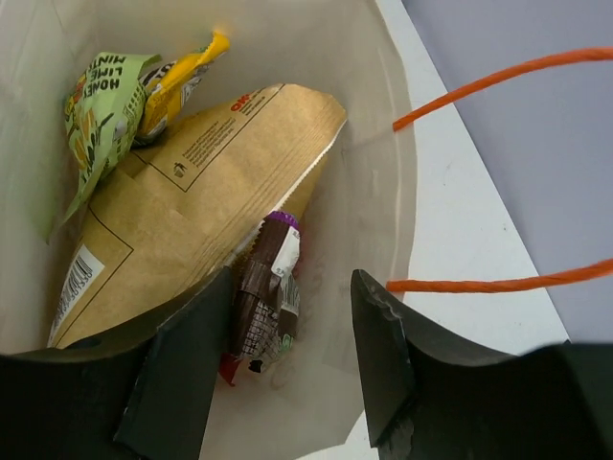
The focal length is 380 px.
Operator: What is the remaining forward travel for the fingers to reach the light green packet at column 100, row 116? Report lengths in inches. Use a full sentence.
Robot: Moving straight along its axis, the tool tip reaches the level of the light green packet at column 100, row 116 after 2.1 inches.
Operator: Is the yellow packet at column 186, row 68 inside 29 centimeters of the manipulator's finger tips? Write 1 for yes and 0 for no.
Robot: 1
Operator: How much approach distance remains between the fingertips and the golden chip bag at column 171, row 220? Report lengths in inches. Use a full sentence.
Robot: The approach depth from the fingertips to the golden chip bag at column 171, row 220 is about 1.2 inches.
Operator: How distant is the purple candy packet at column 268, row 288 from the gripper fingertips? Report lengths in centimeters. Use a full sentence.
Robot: Right now, the purple candy packet at column 268, row 288 is 1.0 centimeters from the gripper tips.
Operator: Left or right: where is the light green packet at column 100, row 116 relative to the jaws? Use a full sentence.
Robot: For alignment with the light green packet at column 100, row 116, the direction of travel is left.
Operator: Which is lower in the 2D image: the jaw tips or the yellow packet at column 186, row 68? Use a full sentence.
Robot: The jaw tips are lower in the 2D image.
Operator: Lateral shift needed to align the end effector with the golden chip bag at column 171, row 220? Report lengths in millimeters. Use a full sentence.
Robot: Measured left/right from the fingertips, the golden chip bag at column 171, row 220 sits 55 millimeters left.
